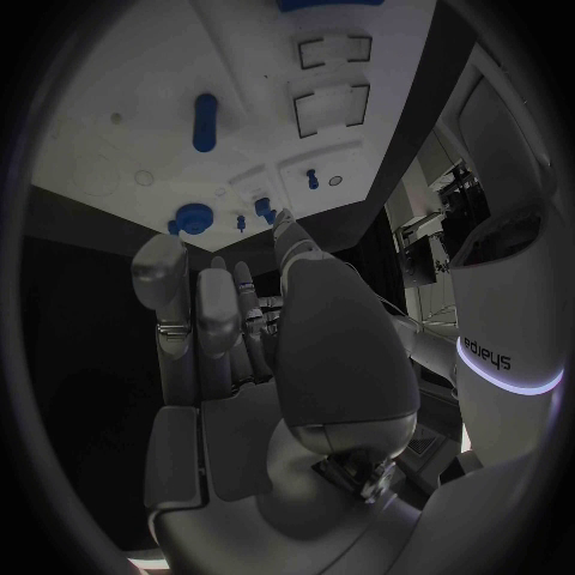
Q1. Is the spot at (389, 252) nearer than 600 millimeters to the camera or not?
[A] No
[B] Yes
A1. A

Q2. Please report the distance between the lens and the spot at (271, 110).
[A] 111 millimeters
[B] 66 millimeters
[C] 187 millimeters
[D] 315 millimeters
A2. A

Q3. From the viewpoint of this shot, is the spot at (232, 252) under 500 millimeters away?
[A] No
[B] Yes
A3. B

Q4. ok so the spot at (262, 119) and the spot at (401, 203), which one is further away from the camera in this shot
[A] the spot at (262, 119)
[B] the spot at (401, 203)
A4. B

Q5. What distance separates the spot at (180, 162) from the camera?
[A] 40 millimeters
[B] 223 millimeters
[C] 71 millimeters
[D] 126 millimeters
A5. D

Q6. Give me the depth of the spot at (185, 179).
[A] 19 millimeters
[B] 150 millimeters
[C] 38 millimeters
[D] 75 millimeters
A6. B

